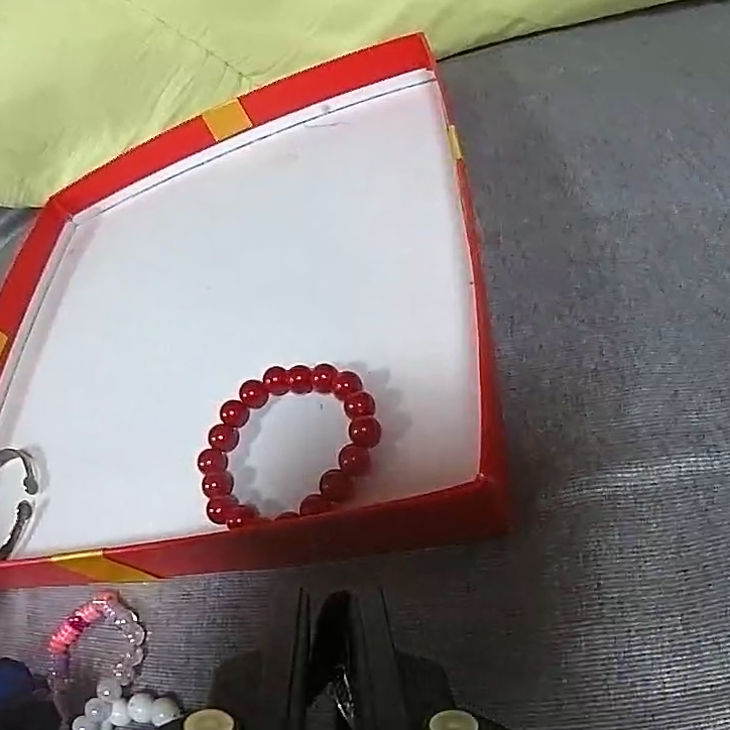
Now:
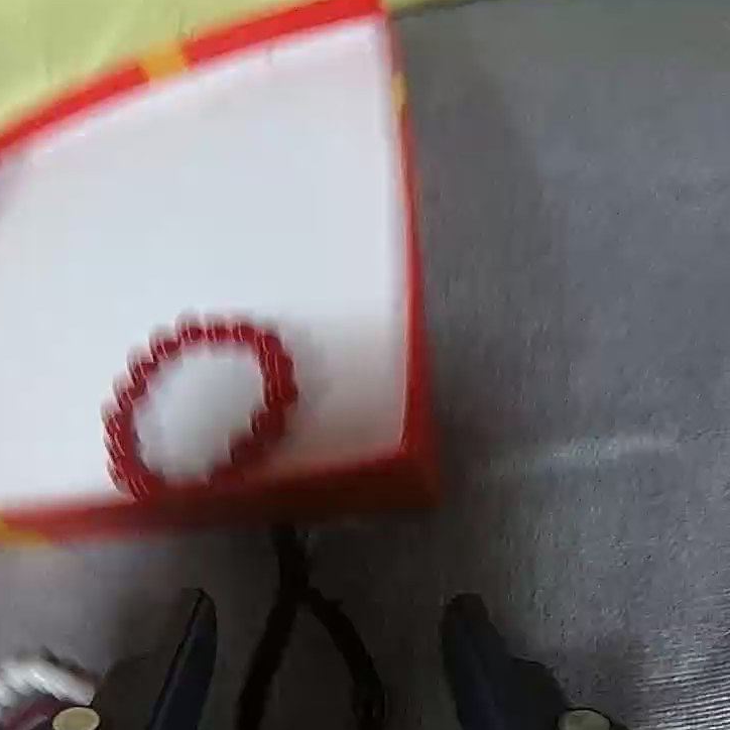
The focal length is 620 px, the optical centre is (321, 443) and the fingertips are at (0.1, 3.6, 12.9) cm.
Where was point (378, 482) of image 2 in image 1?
[458, 510]
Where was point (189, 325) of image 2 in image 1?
[275, 373]
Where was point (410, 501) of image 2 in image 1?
[487, 526]
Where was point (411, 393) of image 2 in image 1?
[485, 427]
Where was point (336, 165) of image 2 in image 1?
[401, 216]
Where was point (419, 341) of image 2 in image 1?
[490, 378]
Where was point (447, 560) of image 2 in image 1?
[522, 579]
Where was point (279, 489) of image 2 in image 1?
[368, 520]
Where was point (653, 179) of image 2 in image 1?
[697, 209]
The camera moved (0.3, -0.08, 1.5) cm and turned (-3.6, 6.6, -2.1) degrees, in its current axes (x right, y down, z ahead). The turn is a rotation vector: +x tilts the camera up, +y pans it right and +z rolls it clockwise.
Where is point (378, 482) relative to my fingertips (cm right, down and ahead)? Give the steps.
Same point in image 1: (458, 510)
Lens distortion: small
Corrected for the turn = (458, 510) rotated by (3.6, -6.6, 2.1) degrees = (382, 473)
Parallax in y = 473 − 482 = -9 px, too small to triangulate
Estimated depth ≈ 13.5 cm
Right of the camera = (x − centre x) × depth / focal length = (378 − 321) × 13.5 / 620 = 1.2 cm
Down from the camera = (y − centre y) × depth / focal length = (482 − 443) × 13.5 / 620 = 0.8 cm
Offset = (right, down, depth) − fingertips = (1.2, 0.8, 13.5) − (0.1, 3.6, 12.9) = (1.1, -2.8, 0.6) cm
Between the fingers? no
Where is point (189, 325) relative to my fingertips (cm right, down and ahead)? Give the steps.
Same point in image 1: (275, 373)
Lens distortion: too large to triangulate
Estimated depth ≈ 18.8 cm
Right of the camera ≈ -4.1 cm
Down from the camera ≈ -3.7 cm
Offset = (right, down, depth) − fingertips = (-4.1, -3.7, 18.8) − (0.1, 3.6, 12.9) = (-4.2, -7.3, 5.9) cm
Between the fingers? no
